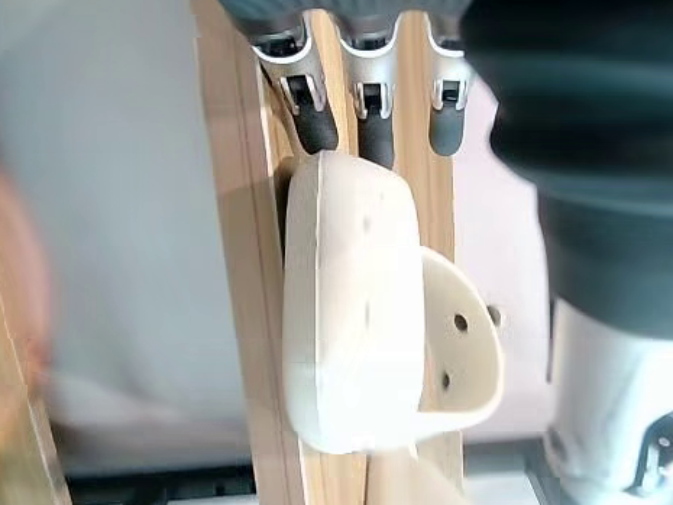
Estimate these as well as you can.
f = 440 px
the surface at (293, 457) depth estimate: 5in
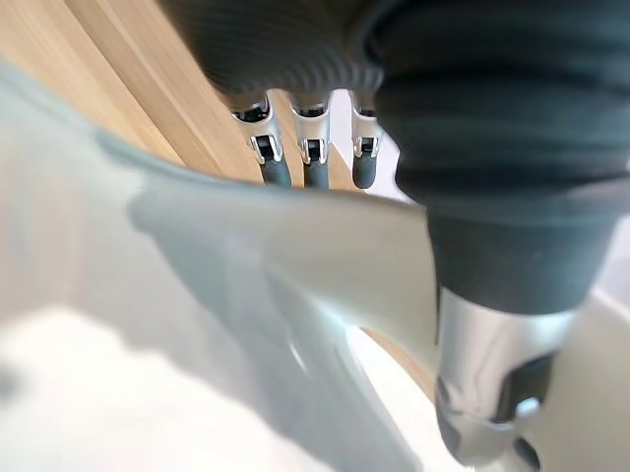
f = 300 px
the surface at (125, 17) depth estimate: 5in
